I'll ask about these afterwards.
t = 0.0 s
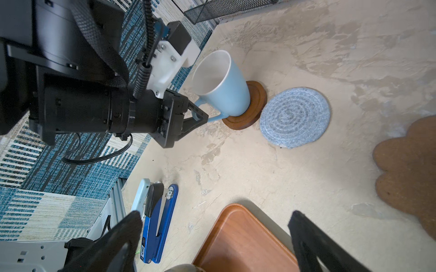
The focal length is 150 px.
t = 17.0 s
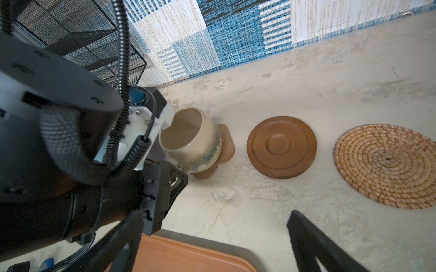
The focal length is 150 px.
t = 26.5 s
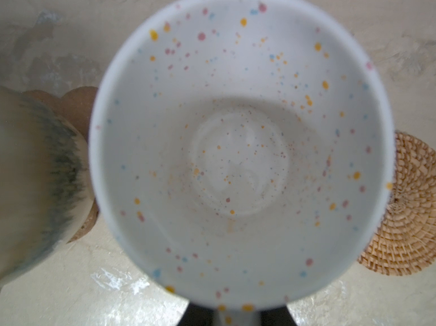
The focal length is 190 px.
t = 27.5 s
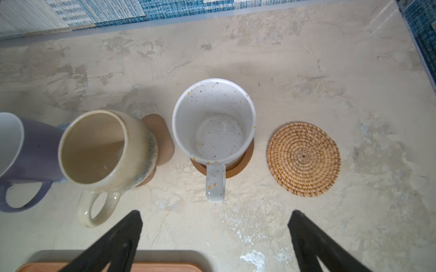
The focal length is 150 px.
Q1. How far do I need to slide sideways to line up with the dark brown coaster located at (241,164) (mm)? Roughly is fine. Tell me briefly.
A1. Should be 42 mm right.

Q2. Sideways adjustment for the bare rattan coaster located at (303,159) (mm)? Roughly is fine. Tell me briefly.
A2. Looks like 138 mm right.

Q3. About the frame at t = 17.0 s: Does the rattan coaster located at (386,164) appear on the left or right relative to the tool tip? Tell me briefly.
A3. Going by the photo, right.

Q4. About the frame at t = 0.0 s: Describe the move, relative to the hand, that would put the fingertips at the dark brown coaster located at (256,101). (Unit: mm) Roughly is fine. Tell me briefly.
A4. Estimate: 86 mm right, 3 mm up and 243 mm forward.

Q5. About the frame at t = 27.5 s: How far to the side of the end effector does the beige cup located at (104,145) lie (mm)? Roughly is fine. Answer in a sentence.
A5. I'd say 165 mm left.

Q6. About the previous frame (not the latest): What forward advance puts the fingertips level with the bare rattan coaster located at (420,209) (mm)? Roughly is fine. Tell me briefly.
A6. 58 mm more.

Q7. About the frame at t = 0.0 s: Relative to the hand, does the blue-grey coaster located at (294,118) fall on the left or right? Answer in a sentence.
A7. Pretty sure it's right.

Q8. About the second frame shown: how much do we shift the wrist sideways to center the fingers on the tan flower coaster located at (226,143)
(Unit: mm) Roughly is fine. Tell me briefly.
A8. About 26 mm right, I think.

